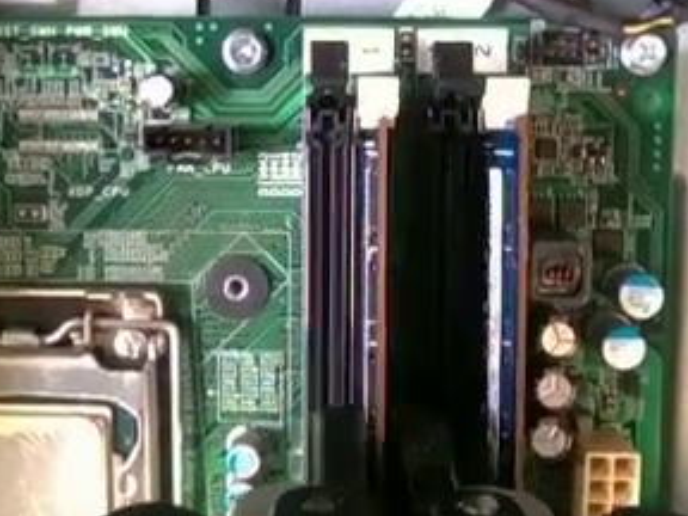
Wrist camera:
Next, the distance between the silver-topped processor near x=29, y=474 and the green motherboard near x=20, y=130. Roughly 0.064 m.
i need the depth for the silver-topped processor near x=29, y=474 Roughly 0.177 m.
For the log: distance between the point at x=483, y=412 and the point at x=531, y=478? Roughly 0.027 m.
